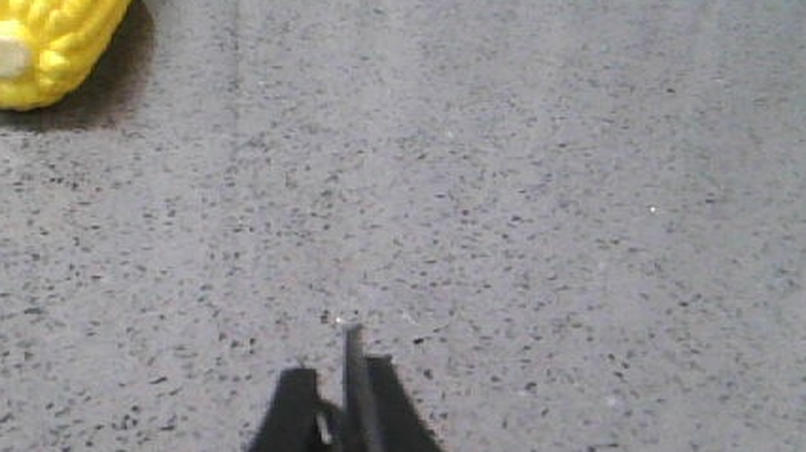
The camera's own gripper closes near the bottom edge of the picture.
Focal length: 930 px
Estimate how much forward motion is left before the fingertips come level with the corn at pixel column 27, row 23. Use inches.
7.2
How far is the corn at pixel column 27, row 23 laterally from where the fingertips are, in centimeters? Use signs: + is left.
9.4
